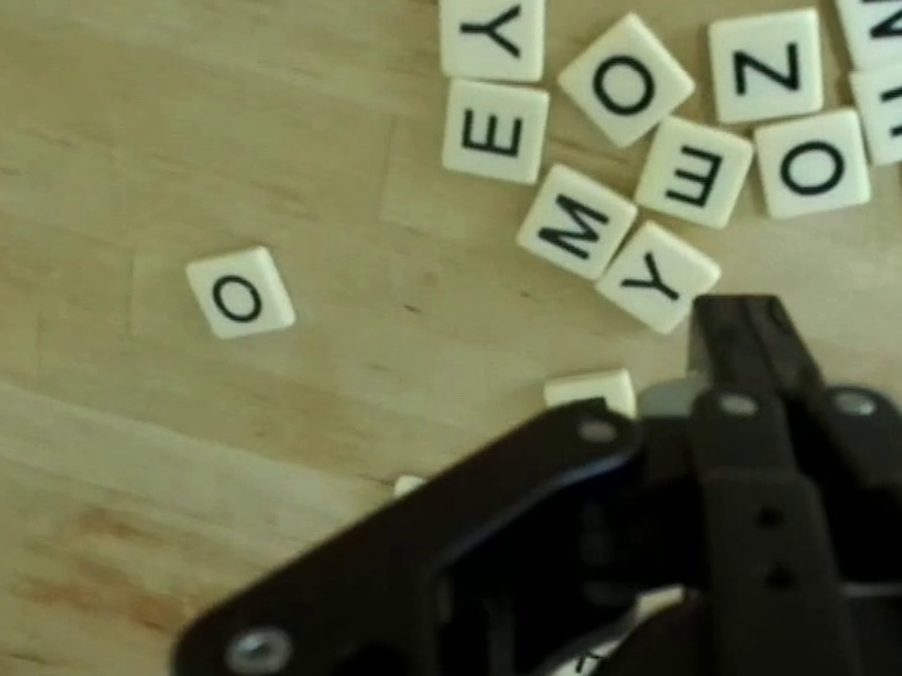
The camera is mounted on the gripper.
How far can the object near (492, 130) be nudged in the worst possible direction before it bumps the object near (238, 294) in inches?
1.8 in

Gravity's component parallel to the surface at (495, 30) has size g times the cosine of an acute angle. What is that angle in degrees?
90 deg

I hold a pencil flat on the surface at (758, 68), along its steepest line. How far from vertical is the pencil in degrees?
90 deg

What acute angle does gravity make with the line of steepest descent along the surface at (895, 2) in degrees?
89 deg

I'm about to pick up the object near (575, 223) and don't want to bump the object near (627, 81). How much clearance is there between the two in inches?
0.4 in

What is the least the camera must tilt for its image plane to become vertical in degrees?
56 deg

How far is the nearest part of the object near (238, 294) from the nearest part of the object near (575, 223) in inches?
2.1 in

